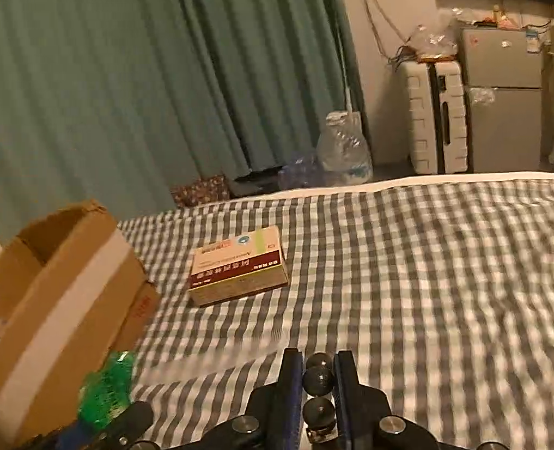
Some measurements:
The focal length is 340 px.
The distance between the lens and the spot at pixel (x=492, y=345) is 8 inches.
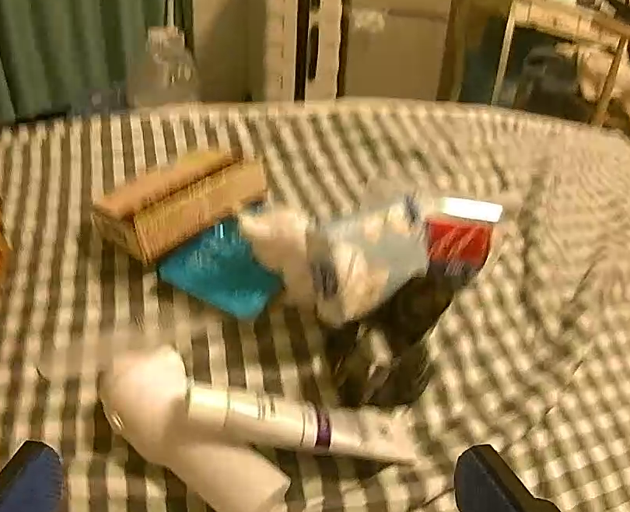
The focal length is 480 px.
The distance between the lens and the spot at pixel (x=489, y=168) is 16 inches.
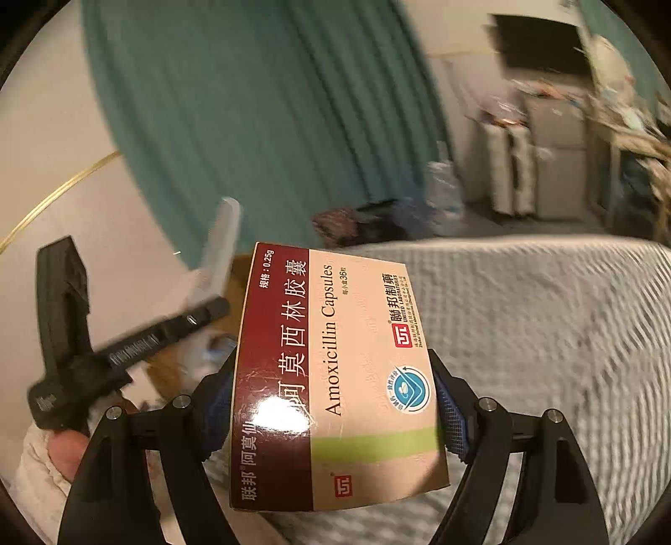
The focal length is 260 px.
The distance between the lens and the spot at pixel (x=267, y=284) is 4 inches.
